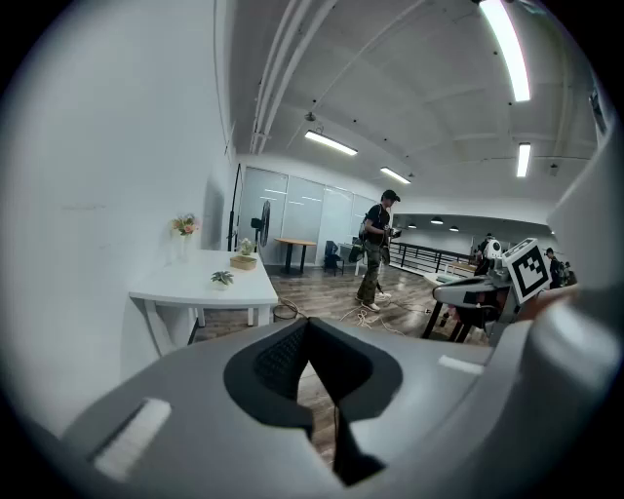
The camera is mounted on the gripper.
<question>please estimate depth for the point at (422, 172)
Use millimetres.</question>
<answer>4091 millimetres.</answer>
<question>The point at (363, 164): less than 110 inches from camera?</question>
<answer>No.</answer>
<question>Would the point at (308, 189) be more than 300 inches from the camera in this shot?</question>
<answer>No.</answer>
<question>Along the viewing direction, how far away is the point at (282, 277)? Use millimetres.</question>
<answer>2982 millimetres.</answer>
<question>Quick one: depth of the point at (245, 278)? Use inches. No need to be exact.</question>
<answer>29 inches.</answer>
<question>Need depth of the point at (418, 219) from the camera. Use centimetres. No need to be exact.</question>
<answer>499 centimetres.</answer>
